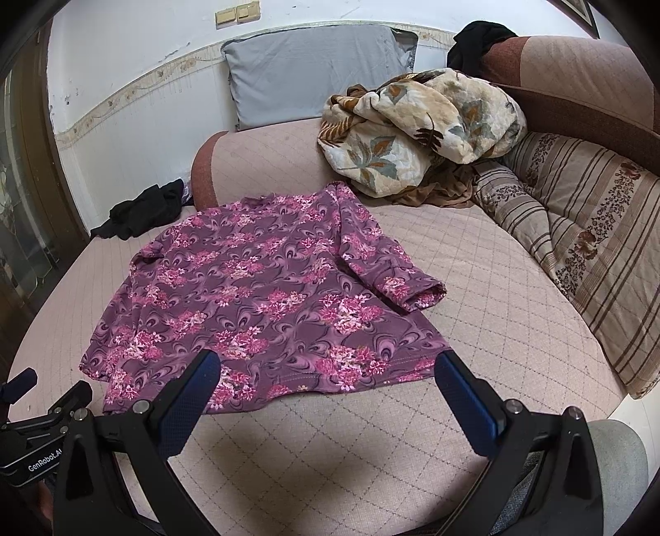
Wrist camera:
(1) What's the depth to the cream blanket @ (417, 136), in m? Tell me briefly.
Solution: The cream blanket @ (417, 136) sits 0.46 meters from the camera.
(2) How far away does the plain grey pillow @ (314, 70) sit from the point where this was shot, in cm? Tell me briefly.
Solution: From the viewpoint of this photo, the plain grey pillow @ (314, 70) is 60 centimeters away.
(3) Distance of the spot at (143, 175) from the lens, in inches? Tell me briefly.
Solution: The spot at (143, 175) is at a depth of 33 inches.
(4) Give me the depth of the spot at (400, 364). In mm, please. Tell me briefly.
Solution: The camera sees the spot at (400, 364) at a depth of 239 millimeters.
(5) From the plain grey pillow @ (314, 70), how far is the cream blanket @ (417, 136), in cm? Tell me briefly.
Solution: Between the plain grey pillow @ (314, 70) and the cream blanket @ (417, 136), the distance is 44 centimeters.
